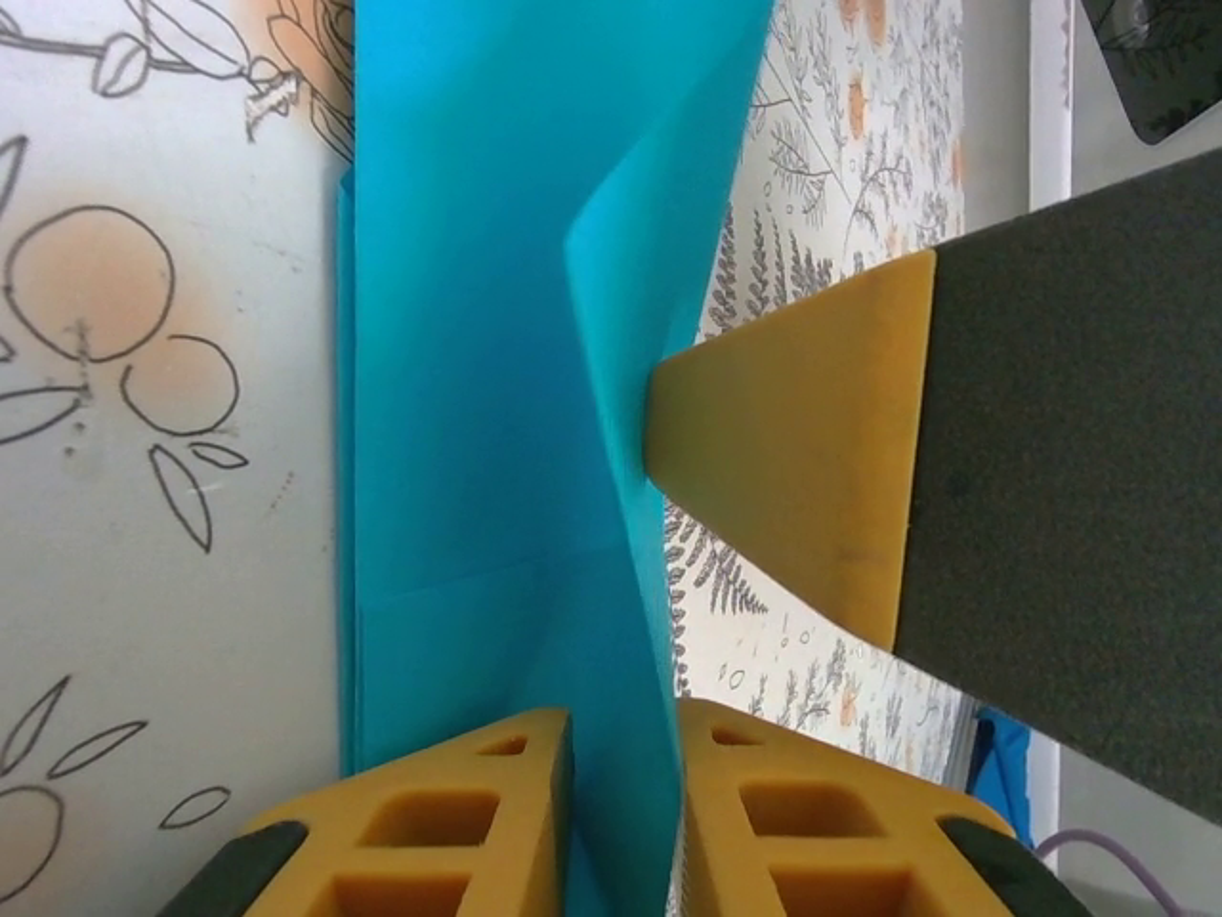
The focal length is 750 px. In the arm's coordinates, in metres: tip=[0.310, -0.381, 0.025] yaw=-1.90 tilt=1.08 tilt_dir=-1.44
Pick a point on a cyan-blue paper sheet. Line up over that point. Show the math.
Cyan-blue paper sheet: at (548, 142)
Going straight down, the gripper lands at: (617, 738)
Offset right in the picture ≈ -0.001 m
Offset up in the picture ≈ 0.074 m
Picture right, in the arm's axes = (cos(yaw), sin(yaw)) = (cos(-1.90), sin(-1.90)) = (-0.323, -0.946)
Picture up, in the arm's axes = (-sin(yaw), cos(yaw)) = (0.946, -0.323)
Move = offset right · picture right + offset up · picture up = -0.001 · (-0.323, -0.946) + 0.074 · (0.946, -0.323) = (0.070, -0.023) m
Target = tip + move = (0.310, -0.381) + (0.070, -0.023) = (0.380, -0.404) m
Distance to move = √(0.070² + (-0.023)²) = 0.074 m
Lined up before moving (within 0.02 m)? 0.074 ≥ 0.02, so no
